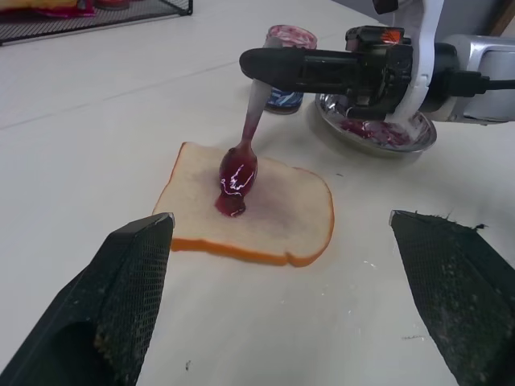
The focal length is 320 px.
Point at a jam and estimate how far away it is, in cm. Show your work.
Pixel: (238, 166)
Endpoints: (224, 214), (248, 140)
Size in pixels = sqrt((248 - 224)^2 + (214 - 140)^2) = 78 px
True size ≈ 5.8 cm
Depth = focal length * true size / size in pixels = 320 * 5.8 / 78 = 23.8 cm
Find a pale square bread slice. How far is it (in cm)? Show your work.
Pixel: (285, 225)
Endpoints: (162, 192), (332, 227)
Size in pixels = sqrt((332 - 162)^2 + (227 - 192)^2) = 174 px
True size ≈ 13.2 cm
Depth = focal length * true size / size in pixels = 320 * 13.2 / 174 = 24.3 cm
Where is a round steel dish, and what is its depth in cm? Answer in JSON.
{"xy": [331, 108], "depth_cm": 37.5}
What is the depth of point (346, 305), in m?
0.209
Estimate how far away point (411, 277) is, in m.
0.087
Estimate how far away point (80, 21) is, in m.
0.431
